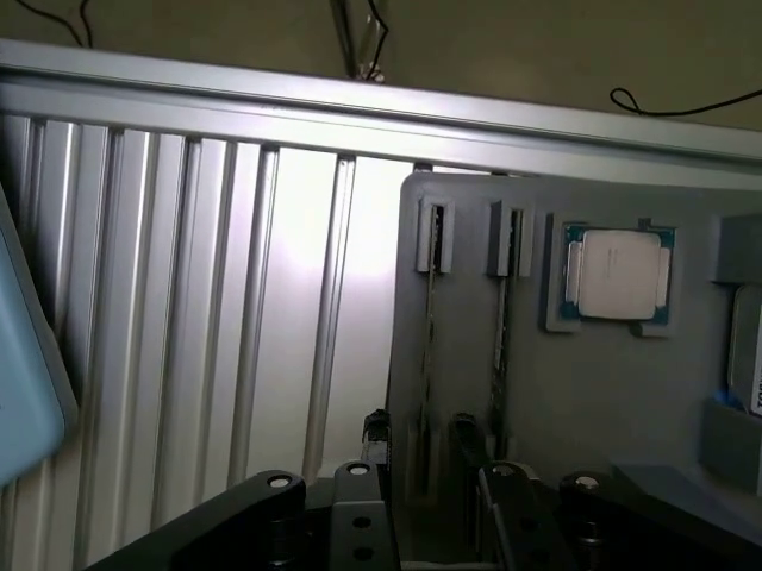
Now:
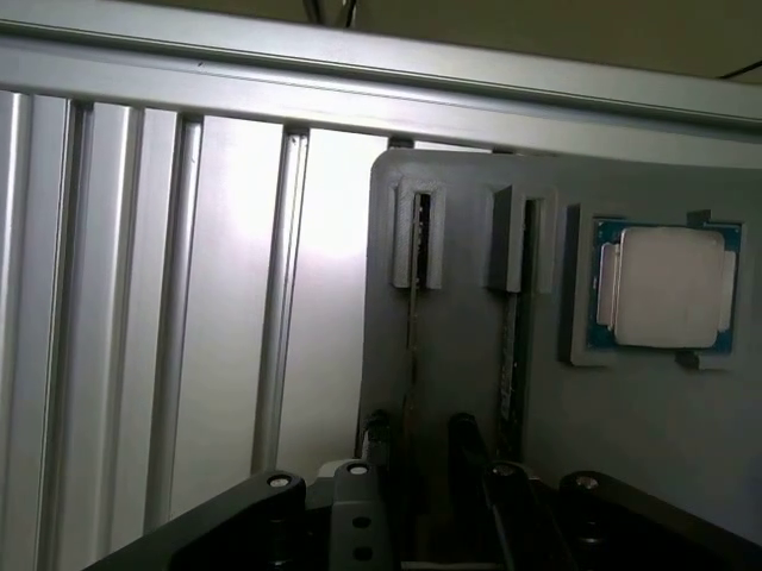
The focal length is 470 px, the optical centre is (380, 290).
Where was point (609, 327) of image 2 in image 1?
[574, 303]
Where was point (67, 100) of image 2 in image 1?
[181, 137]
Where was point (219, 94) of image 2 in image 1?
[288, 131]
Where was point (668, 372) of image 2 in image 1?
[622, 338]
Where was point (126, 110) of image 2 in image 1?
[224, 143]
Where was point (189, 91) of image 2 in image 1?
[266, 129]
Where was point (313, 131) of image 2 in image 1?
[359, 158]
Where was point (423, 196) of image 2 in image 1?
[438, 208]
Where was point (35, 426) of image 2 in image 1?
[154, 374]
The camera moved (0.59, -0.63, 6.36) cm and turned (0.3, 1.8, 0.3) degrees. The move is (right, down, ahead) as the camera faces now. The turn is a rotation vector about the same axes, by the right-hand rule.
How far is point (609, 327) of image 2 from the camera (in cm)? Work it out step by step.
Same point in image 1: (574, 303)
Lens distortion: small
Without the rotation = (574, 303) rotated by (-0.3, -1.8, -0.3) degrees = (557, 304)
Shift in x = 557 - 609 = -52 px
Pixels from centre = 557 - 380 = 177 px
Depth = (focal length · move right - pixels from centre · move ahead) / shift = (470 · 0.59 - 177 · 6.36) / (-52) = (277.3 - 1125.72) / (-52) = -848.42 / (-52) = 16.3 cm
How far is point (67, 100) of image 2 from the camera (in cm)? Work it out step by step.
Same point in image 1: (181, 137)
Lens distortion: small
Without the rotation = (181, 137) rotated by (-0.3, -1.8, -0.3) degrees = (163, 139)
Shift in x = 163 - 67 = 96 px
Pixels from centre = 163 - 380 = -217 px
Depth = (focal length · move right - pixels from centre · move ahead) / shift = (470 · 0.59 - (-217) · 6.36) / 96 = (277.3 - (-1380.12)) / 96 = 1657.42 / 96 = 17.3 cm
